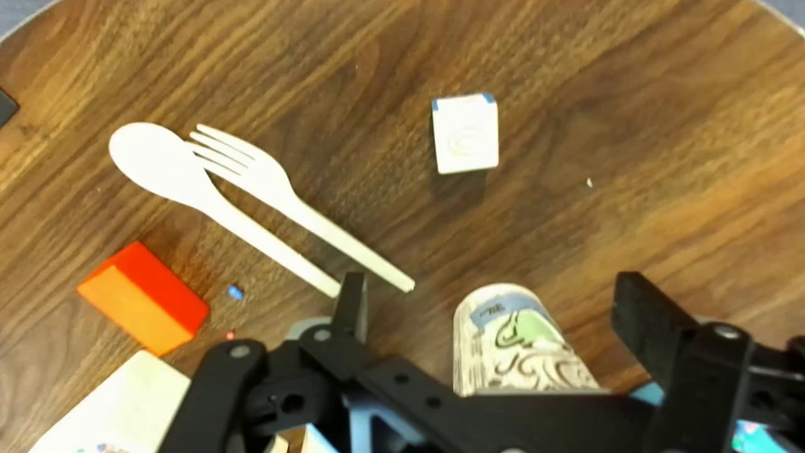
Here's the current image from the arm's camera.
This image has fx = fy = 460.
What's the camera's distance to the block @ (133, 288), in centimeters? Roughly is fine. I'd estimate 26 centimeters.
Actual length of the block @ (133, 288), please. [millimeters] Estimated 63 millimeters.
